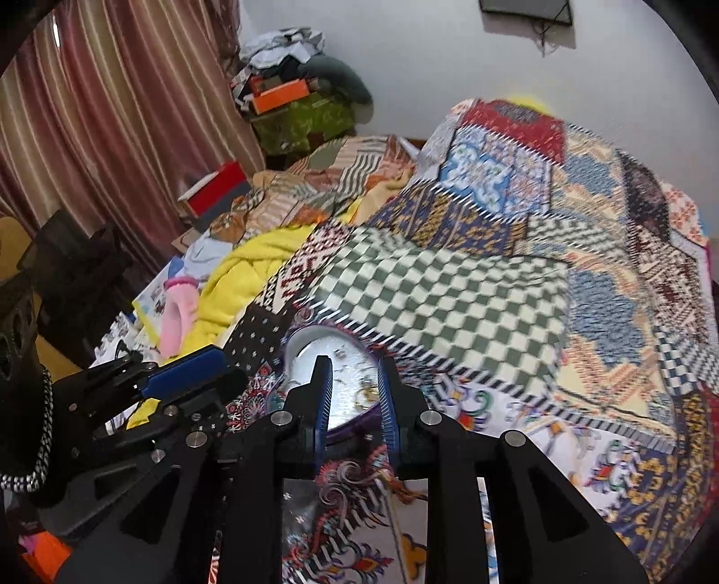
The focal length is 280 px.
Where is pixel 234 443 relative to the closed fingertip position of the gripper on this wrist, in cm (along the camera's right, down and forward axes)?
(-3.6, 0.7, -6.0)

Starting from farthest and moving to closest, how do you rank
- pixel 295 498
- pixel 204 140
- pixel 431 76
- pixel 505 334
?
pixel 204 140
pixel 431 76
pixel 505 334
pixel 295 498

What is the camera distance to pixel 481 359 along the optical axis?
19.4cm

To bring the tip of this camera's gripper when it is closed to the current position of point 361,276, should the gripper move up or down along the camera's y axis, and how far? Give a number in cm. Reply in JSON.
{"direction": "up", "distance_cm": 5.7}

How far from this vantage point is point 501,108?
458 millimetres

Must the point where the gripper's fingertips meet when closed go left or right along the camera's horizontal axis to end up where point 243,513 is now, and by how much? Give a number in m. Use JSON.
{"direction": "left", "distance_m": 0.024}

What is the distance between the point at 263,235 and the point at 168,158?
4.462 ft

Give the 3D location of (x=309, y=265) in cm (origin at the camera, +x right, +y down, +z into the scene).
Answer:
(-5.0, -3.9, 34.1)

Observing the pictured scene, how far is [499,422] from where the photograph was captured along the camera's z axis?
16.6 centimetres

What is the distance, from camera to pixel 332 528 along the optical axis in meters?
0.15

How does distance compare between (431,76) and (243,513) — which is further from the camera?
(431,76)

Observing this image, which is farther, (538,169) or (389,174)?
(389,174)

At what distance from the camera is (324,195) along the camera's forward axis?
775mm

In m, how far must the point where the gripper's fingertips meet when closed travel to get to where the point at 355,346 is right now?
0.10

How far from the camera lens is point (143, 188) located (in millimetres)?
1130

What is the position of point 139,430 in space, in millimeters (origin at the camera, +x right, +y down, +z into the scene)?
(-93, 59, 86)

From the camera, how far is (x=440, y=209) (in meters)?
0.41

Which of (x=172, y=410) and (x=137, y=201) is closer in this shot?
(x=172, y=410)

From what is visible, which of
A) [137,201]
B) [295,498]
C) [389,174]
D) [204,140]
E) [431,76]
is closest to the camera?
[295,498]

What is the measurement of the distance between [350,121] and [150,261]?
1.48m

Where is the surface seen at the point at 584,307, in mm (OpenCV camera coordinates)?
(226, 10, 196)

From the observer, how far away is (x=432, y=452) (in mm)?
68

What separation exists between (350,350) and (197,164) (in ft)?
5.45

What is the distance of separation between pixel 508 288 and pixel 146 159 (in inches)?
66.77

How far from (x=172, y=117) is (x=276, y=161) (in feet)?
2.42

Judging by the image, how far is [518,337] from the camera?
0.19m

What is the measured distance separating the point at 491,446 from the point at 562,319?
19.2cm
